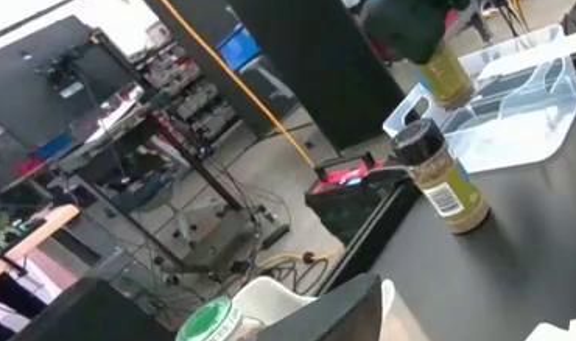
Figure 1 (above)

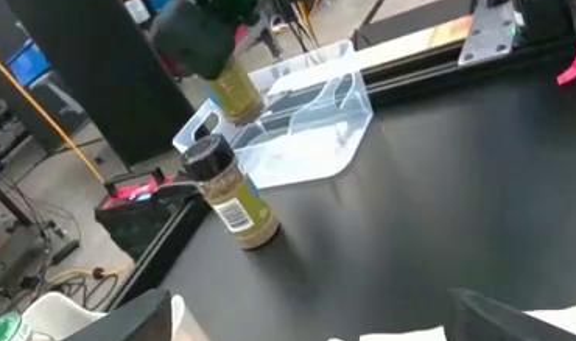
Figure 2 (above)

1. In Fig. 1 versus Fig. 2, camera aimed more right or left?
left
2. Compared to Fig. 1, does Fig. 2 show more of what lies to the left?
no
